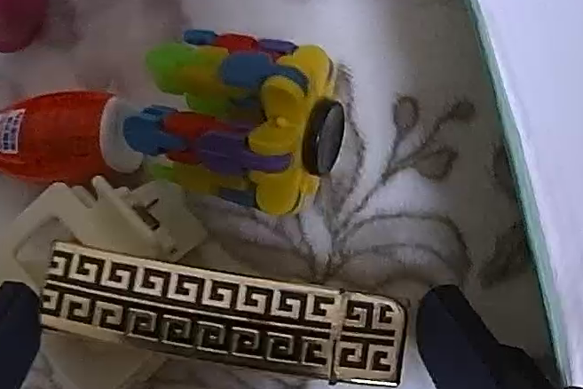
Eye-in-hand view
Looking through the camera, the gold patterned bar at 186,311 is about 4.3 inches away.
The real-world width of the gold patterned bar at 186,311 is close to 0.7 inches.
